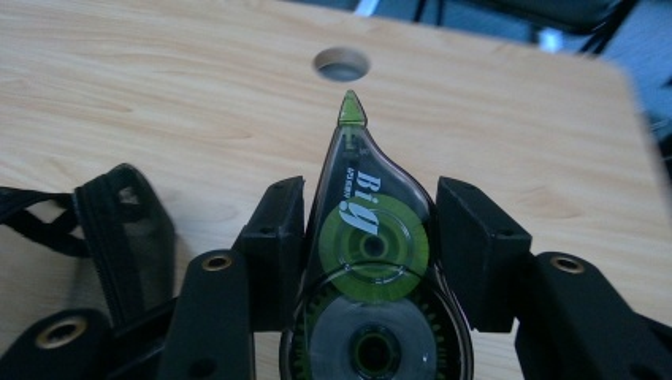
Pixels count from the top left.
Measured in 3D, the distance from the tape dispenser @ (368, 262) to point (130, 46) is 332 mm.
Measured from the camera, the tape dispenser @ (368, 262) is 80 mm away.
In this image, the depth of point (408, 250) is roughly 82 mm.
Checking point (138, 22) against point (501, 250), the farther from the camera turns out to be point (138, 22).
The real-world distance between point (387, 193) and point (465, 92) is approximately 237 mm.
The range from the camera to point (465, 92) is 287 mm.
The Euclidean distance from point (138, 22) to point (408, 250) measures 367 mm.
